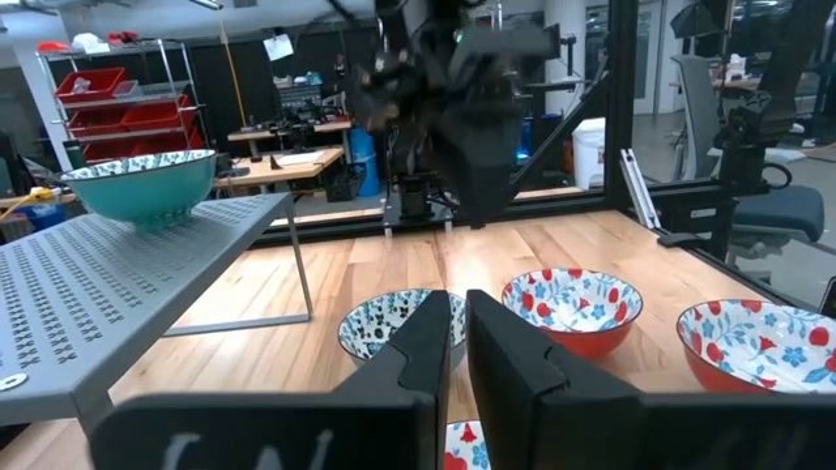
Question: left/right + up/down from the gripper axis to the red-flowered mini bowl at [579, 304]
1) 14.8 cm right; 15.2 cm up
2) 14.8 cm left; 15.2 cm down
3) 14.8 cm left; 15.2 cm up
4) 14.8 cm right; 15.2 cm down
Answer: 4

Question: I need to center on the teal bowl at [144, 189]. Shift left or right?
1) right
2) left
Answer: 2

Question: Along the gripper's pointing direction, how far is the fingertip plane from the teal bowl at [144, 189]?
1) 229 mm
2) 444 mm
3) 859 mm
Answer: 1

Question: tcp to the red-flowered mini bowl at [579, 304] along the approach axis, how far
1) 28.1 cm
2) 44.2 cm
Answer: 1

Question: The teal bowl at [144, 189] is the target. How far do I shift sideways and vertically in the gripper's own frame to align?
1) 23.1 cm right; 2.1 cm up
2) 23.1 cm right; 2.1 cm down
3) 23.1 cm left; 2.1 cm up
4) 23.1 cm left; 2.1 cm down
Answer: 4

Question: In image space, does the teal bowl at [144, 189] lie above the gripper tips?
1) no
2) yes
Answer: 2

